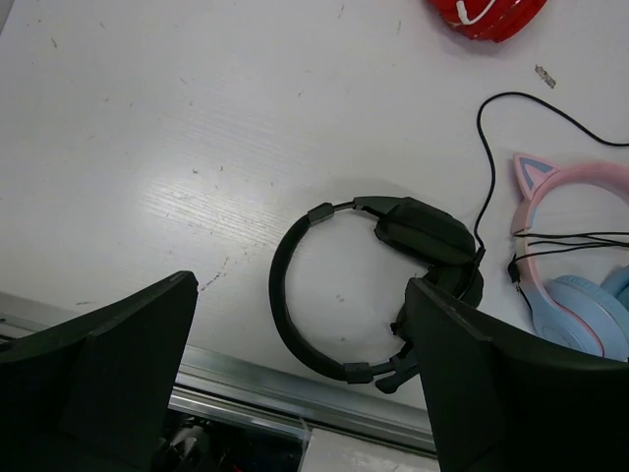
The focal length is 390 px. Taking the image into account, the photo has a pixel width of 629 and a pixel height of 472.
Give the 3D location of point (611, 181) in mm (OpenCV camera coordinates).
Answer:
(319, -62, 409)

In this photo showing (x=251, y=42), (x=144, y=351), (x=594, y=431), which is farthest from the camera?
(x=251, y=42)

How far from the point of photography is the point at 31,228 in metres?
0.36

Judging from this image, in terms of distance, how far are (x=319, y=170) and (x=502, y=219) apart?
0.20 m

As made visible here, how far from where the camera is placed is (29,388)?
64mm

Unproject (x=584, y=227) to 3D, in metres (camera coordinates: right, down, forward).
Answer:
(0.294, -0.013, 0.417)

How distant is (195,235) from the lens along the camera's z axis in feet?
1.23

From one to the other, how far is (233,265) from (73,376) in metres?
0.30

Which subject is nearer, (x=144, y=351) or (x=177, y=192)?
(x=144, y=351)

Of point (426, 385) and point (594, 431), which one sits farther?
point (426, 385)

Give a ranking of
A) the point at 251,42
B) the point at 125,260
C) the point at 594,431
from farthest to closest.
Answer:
the point at 251,42 > the point at 125,260 > the point at 594,431

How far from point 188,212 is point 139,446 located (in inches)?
11.59

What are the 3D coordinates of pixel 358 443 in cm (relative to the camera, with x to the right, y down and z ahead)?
(4.3, 19.9, 37.4)

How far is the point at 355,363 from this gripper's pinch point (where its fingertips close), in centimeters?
23.6

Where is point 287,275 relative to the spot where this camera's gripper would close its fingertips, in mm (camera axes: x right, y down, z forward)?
(-21, 19, 232)

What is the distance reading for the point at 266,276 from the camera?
0.38 metres

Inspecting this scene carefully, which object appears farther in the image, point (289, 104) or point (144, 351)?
point (289, 104)

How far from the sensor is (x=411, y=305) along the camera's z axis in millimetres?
139

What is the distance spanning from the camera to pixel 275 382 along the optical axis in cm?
37.6

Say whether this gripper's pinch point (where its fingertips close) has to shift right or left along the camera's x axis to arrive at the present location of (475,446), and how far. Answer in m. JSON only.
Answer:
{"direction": "right", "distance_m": 0.042}

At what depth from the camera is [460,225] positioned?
13.42 inches

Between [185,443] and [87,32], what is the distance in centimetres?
38.6

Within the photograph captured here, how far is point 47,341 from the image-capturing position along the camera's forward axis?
80 mm

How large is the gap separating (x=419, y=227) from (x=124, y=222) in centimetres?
27.5

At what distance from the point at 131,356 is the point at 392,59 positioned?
40.3 cm

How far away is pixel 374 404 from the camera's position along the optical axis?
1.258 ft

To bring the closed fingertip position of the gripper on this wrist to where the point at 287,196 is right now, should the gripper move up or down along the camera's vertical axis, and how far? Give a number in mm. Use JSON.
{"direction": "up", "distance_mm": 60}
